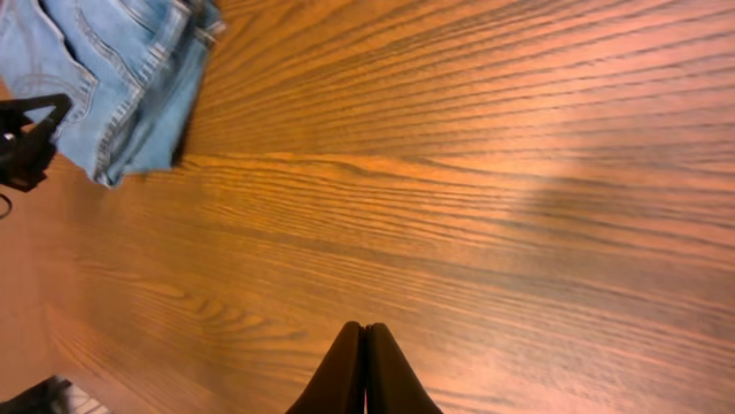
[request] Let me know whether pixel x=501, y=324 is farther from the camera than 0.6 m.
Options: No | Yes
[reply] No
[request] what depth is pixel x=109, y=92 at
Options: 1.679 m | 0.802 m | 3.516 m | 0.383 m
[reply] 0.383 m
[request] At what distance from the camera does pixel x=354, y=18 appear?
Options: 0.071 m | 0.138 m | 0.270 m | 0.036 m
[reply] 0.270 m
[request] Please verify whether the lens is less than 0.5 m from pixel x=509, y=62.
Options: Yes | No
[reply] Yes
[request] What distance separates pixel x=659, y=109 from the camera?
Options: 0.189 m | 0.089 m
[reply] 0.189 m
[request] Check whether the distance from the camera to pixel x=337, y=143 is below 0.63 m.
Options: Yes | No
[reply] Yes
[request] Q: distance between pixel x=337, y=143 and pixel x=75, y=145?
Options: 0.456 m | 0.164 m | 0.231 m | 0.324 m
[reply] 0.324 m
